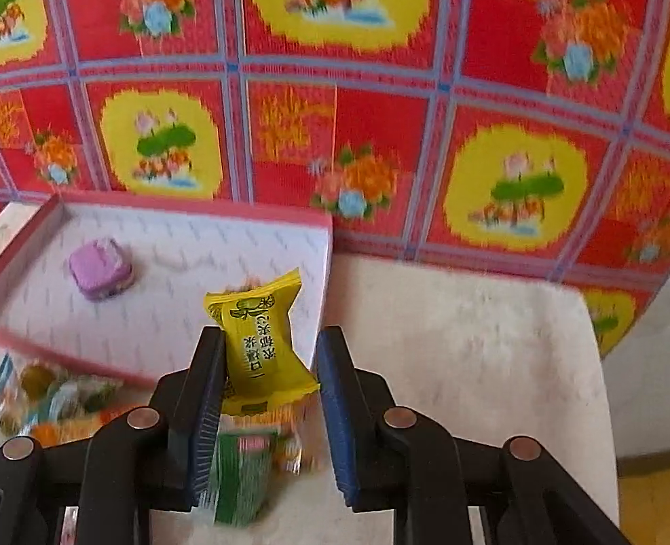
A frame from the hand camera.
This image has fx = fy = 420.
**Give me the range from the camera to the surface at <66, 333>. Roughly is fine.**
27 cm

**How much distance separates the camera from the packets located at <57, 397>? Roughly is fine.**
20 cm

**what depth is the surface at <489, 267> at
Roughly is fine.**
35 cm

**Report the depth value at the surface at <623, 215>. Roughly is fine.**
29 cm

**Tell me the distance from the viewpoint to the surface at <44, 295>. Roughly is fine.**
29 cm

